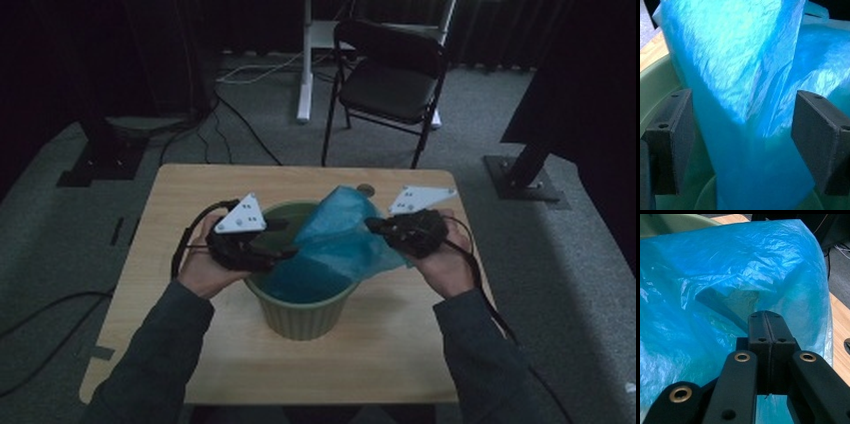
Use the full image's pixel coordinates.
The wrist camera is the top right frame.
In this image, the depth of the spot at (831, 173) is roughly 8cm.
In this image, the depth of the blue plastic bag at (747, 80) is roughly 15cm.
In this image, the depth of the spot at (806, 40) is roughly 17cm.
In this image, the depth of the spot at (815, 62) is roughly 16cm.
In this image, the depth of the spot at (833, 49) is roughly 16cm.
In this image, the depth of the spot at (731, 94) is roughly 15cm.
